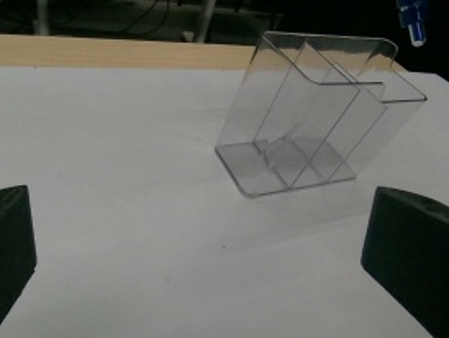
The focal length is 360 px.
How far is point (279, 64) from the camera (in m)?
0.22
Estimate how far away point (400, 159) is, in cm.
36.2
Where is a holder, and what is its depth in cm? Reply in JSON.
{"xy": [310, 115], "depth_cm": 22.1}
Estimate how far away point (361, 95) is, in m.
0.22
